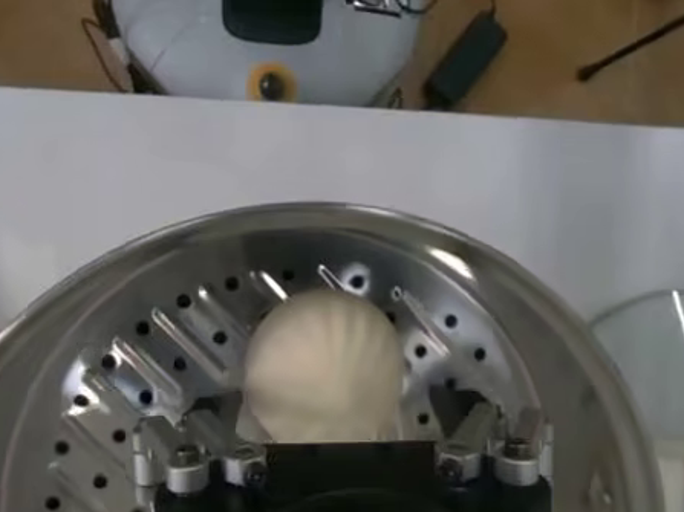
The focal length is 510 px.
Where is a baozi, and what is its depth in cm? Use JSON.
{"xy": [325, 367], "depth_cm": 20.7}
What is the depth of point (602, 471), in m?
0.227
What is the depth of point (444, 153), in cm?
41.2
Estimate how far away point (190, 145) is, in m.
0.383
